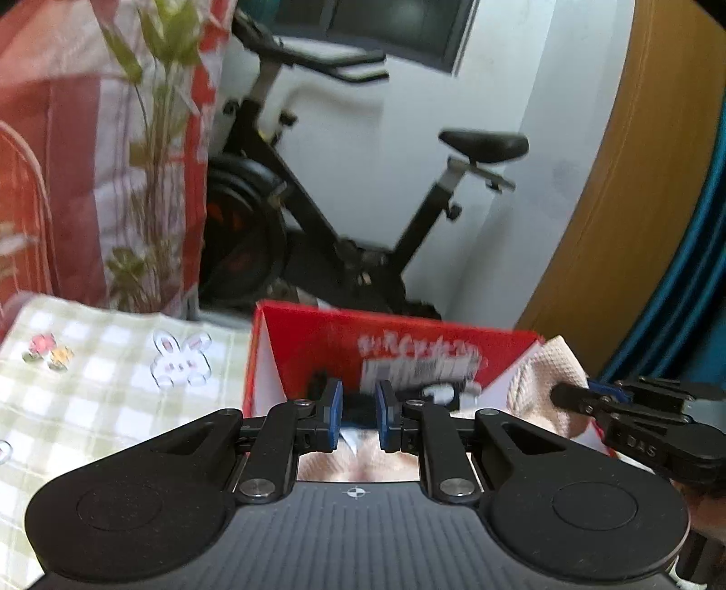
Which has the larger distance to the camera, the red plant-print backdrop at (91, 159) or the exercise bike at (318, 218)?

the exercise bike

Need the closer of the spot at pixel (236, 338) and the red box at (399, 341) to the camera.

the red box at (399, 341)

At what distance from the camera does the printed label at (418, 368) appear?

0.340 metres

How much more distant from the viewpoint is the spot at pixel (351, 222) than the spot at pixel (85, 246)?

0.796 metres

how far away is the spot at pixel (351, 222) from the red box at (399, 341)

0.990 metres

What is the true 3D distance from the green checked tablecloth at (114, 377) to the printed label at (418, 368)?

0.338 metres

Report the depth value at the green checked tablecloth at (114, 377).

0.303 metres

